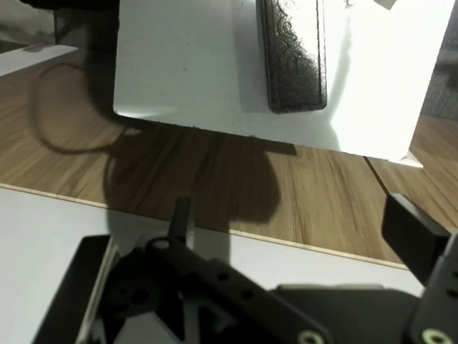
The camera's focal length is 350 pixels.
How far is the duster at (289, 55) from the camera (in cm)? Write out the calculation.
True size ≈ 5.2 cm
Edges: (265, 57), (324, 54)
Apparent size = sqrt((324 - 265)^2 + (57 - 54)^2) = 59 px
Depth = focal length * true size / apparent size = 350 * 5.2 / 59 = 30.8 cm
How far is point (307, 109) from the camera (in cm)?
31.7
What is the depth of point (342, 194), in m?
0.659
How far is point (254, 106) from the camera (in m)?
0.348
